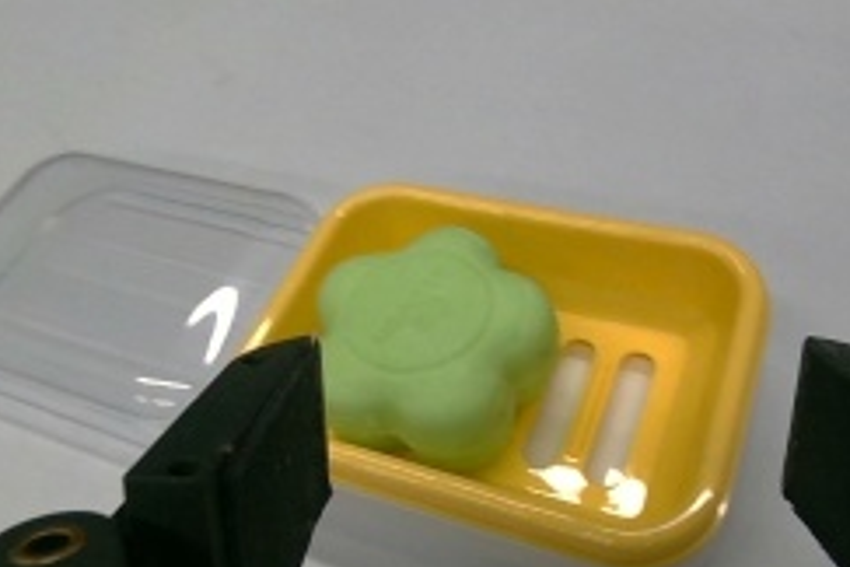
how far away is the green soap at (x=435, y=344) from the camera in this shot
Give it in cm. 18.4
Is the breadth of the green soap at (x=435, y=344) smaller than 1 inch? No
